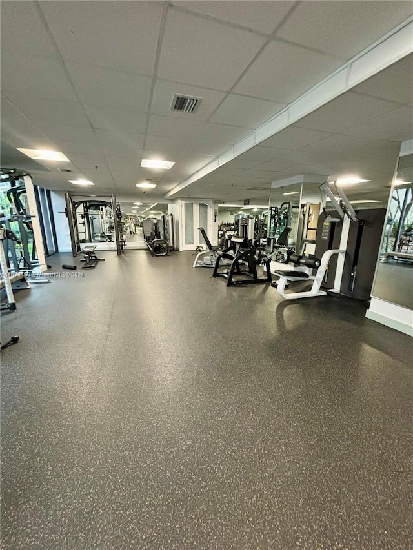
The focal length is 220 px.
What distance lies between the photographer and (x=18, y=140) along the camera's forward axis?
3.56 meters

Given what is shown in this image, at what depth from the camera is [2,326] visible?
9.23ft

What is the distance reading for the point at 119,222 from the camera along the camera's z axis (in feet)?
33.0

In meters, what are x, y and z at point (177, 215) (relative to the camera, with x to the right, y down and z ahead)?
(-1.40, -2.92, 10.58)

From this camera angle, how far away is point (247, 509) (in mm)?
1033

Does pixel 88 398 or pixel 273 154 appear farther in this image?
pixel 273 154

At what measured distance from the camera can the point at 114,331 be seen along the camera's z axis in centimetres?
273

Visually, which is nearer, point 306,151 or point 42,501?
point 42,501

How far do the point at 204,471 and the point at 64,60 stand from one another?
3.17 m

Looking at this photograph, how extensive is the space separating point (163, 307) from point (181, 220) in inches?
296

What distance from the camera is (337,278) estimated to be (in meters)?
4.29

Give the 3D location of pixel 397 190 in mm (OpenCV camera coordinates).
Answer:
(2560, -1135, 2918)

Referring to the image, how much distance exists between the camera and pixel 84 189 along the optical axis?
966 cm

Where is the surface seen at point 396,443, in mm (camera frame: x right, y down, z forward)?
(1189, 1054, 1360)

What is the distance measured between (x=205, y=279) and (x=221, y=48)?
406 cm

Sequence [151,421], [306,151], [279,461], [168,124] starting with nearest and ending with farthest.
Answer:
1. [279,461]
2. [151,421]
3. [168,124]
4. [306,151]

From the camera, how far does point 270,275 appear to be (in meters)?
5.19

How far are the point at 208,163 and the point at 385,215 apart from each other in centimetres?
361

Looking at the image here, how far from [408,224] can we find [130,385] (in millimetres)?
3962

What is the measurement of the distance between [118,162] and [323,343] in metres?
5.36

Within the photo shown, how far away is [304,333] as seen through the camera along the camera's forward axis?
2742mm

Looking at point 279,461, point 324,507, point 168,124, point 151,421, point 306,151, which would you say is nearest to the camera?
point 324,507
